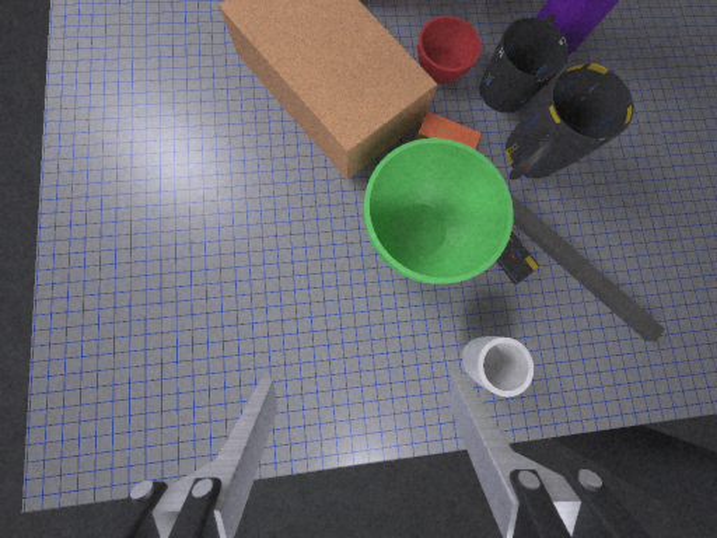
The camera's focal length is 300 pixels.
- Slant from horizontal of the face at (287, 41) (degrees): 0
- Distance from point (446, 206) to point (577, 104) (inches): 7.0
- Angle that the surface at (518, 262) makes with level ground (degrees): 0
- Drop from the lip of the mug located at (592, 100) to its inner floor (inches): 3.1
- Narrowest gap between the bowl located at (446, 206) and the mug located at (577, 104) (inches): 1.4
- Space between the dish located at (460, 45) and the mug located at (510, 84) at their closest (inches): 0.5
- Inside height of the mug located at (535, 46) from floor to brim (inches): 2.3
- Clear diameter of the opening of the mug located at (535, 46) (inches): 2.7
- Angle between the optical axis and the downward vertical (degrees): 9
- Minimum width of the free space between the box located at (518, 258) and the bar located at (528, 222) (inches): 0.4
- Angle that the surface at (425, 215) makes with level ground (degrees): 0
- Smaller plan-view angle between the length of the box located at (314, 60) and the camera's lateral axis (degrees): 50
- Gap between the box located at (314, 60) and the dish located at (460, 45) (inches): 1.4
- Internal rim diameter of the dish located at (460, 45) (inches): 2.6
